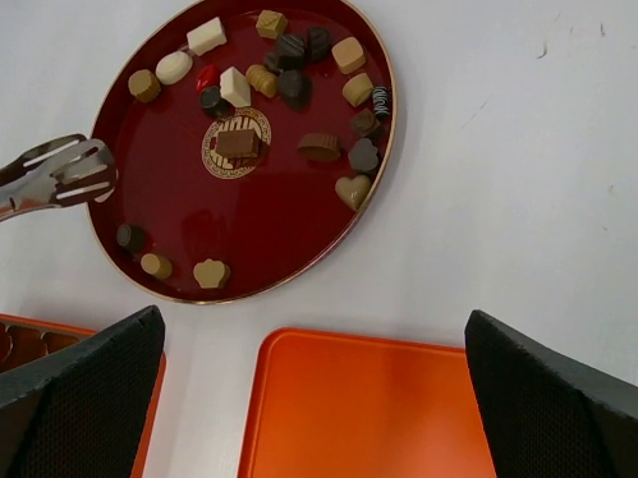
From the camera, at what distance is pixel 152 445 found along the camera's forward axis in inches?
15.77

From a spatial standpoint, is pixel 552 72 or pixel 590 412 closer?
pixel 590 412

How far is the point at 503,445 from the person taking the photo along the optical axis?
11.6 centimetres

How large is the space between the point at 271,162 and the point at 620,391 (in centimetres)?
37.1

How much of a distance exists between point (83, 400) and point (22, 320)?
377mm

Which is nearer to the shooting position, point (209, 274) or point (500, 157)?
point (500, 157)

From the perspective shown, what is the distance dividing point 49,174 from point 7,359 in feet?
0.740

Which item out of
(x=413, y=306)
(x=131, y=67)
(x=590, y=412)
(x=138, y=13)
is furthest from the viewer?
(x=138, y=13)

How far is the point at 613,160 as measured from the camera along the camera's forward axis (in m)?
0.340

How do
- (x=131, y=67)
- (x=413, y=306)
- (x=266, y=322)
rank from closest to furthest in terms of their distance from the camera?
(x=413, y=306) → (x=266, y=322) → (x=131, y=67)

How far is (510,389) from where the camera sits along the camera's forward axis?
0.367ft

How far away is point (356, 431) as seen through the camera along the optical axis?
0.346m

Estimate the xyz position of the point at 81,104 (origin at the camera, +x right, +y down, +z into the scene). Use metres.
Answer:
(-0.258, -0.146, 0.548)

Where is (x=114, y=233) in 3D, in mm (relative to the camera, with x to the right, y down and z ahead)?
(-189, -5, 461)

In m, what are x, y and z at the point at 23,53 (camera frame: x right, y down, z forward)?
(-0.358, -0.225, 0.612)

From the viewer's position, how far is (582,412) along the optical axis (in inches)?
3.20

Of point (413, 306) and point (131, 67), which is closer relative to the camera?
point (413, 306)

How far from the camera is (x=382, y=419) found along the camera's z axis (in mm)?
342

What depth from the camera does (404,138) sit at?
1.309ft

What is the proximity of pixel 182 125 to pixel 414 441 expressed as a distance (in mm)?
347

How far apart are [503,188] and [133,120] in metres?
0.357

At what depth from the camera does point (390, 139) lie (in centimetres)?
37.4

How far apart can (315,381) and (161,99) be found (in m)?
0.317
